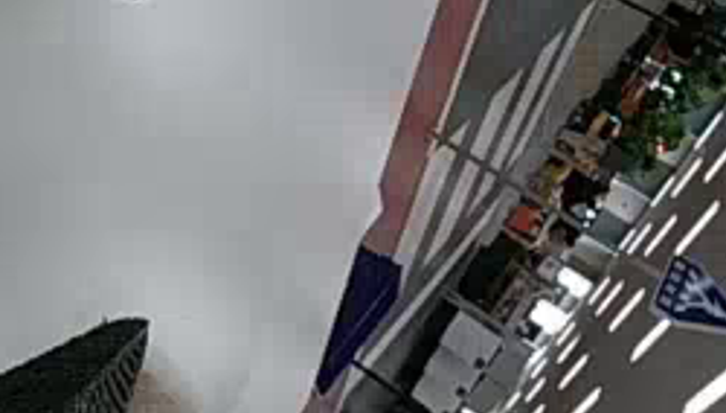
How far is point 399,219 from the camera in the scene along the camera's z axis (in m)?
4.50

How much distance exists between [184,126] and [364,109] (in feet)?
0.69

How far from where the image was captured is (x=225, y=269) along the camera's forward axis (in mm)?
482

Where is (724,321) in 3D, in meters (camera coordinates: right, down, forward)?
(1.853, 0.588, 3.146)

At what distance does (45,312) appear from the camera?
1.087 ft

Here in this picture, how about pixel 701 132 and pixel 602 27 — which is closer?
pixel 602 27

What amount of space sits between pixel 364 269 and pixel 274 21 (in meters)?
2.15

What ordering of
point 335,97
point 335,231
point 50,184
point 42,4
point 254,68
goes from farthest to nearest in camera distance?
point 335,231 → point 335,97 → point 254,68 → point 50,184 → point 42,4

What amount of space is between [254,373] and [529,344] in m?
8.93

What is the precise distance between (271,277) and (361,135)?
15.0cm

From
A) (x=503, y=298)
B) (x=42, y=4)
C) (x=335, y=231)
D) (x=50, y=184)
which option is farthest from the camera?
(x=503, y=298)

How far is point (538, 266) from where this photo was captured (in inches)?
365.77

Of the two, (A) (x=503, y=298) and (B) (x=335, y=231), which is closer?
(B) (x=335, y=231)

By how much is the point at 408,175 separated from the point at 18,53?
3.88 metres

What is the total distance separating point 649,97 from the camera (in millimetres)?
9668

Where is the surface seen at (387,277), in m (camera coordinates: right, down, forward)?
(0.100, 0.270, 2.449)

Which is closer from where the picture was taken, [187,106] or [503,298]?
[187,106]

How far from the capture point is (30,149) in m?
0.26

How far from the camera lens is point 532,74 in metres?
5.43

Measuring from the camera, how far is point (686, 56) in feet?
31.53

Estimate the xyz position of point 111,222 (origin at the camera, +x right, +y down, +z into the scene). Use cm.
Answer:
(-12.8, 0.8, 33.2)

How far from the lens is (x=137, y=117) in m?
0.30

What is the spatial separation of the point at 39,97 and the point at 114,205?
90mm
